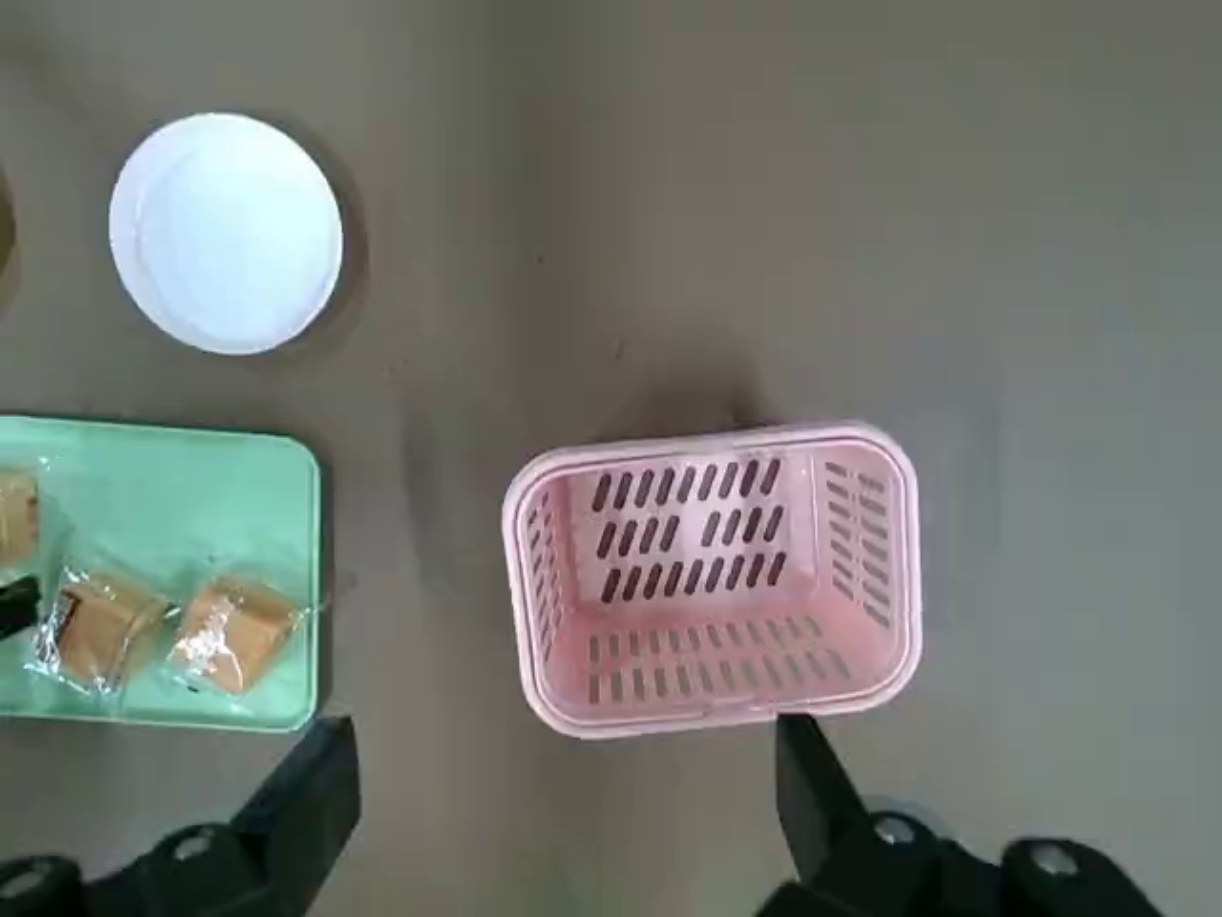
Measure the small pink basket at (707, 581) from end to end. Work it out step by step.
Actual span ≈ 27.4 cm
Edges: (514, 600), (917, 558)
Span in the image = √((917 - 514)² + (600 - 558)²) = 405 px
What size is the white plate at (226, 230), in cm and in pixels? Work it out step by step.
Actual span ≈ 18.6 cm
Edges: (139, 147), (312, 320)
Span in the image = √((312 - 139)² + (320 - 147)²) = 245 px
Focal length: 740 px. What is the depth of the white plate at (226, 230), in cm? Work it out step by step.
Depth = focal length × actual span / span in the image = 740 × 18.6 / 245 = 56.2 cm
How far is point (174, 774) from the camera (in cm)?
67.0
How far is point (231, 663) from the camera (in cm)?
59.7
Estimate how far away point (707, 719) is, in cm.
51.1
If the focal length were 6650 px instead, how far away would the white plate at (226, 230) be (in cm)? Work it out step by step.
Depth = focal length × actual span / span in the image = 6650 × 18.6 / 245 = 504.9 cm
